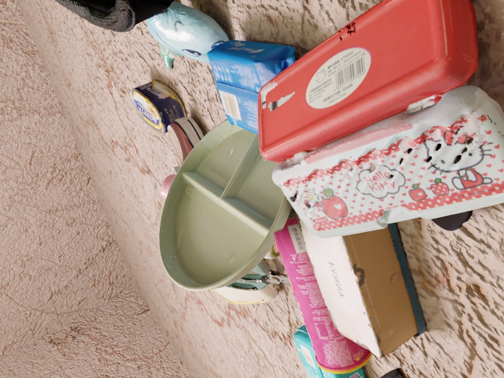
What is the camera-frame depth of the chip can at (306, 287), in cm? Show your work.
Edge pixels: (275, 232), (351, 371)
Physical span parallel to the image plane ≈ 18.7 cm
Span in pixels = √((351 − 275)² + (371 − 232)²) = 158 px
Focal length ≈ 500 px
Distance from the camera = focal length × physical span / span in pixels = 500 × 18.7 / 158 = 59.2 cm
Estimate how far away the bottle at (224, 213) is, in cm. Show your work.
Edge pixels: (162, 213), (287, 213)
Physical span parallel to the image plane ≈ 17.4 cm
Span in pixels = 287 − 162 = 125 px
Distance from the camera = focal length × physical span / span in pixels = 500 × 17.4 / 125 = 69.6 cm
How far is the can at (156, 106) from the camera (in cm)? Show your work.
Edge pixels: (132, 89), (166, 132)
Physical span parallel to the image plane ≈ 9.9 cm
Span in pixels = √((166 − 132)² + (132 − 89)²) = 55 px
Distance from the camera = focal length × physical span / span in pixels = 500 × 9.9 / 55 = 90.0 cm
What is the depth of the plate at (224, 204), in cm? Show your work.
Edge pixels: (256, 135), (173, 282)
Physical span parallel to the image plane ≈ 20.2 cm
Span in pixels = √((256 − 173)² + (282 − 135)²) = 169 px
Distance from the camera = focal length × physical span / span in pixels = 500 × 20.2 / 169 = 59.8 cm
